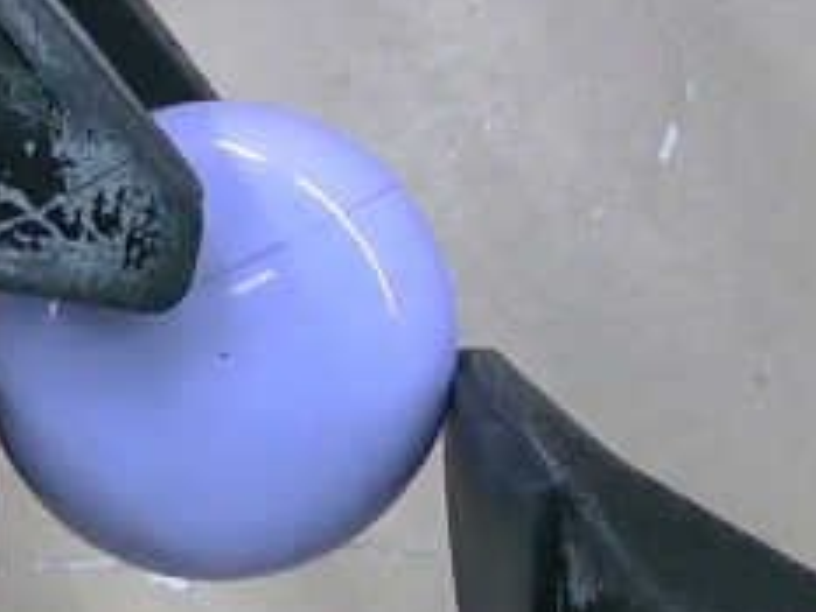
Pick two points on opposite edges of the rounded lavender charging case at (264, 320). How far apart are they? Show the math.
Physical span ≈ 4.7 cm
Opposite edges: (73, 531), (393, 179)
Span in the image = √((393 − 73)² + (531 − 179)²) = 476 px
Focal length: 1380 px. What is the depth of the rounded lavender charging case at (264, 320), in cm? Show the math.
Distance from the camera = focal length × physical span / span in the image = 1380 × 4.7 / 476 = 13.6 cm
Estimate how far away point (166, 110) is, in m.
0.141
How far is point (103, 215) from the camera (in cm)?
12.3
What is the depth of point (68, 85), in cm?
12.0
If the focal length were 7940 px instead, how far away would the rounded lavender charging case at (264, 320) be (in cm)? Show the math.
Distance from the camera = focal length × physical span / span in the image = 7940 × 4.7 / 476 = 78.4 cm
